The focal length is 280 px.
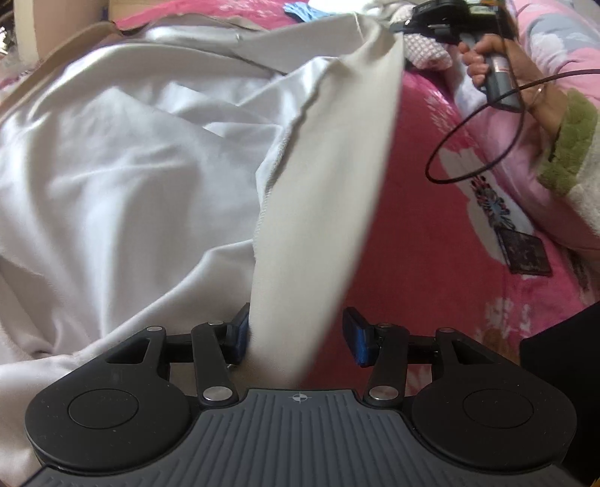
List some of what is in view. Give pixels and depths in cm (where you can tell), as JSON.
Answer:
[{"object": "black cable", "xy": [460, 125]}, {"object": "white garment", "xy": [124, 180], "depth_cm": 19.2}, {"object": "pink floral blanket", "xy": [431, 209], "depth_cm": 31.0}]

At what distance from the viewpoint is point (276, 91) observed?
30.0 cm

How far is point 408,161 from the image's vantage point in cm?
34.2

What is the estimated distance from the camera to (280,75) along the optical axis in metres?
0.340

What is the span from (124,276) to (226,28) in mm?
400

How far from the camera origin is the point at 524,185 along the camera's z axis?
381 mm

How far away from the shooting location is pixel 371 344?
0.101 m

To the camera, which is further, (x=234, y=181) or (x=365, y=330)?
(x=234, y=181)

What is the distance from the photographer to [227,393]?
62mm

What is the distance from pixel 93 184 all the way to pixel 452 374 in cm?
26.3

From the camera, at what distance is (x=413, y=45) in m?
0.468

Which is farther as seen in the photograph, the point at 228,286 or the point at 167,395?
the point at 228,286

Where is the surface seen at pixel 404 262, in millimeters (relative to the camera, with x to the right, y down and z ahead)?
(99, 15, 259)

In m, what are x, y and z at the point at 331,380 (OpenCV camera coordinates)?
(0.022, 0.097, 0.186)

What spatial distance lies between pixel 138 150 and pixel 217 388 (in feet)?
0.776

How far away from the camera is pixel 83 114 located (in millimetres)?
212

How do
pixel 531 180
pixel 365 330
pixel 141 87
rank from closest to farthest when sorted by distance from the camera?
pixel 365 330
pixel 141 87
pixel 531 180

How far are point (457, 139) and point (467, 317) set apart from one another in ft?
1.132
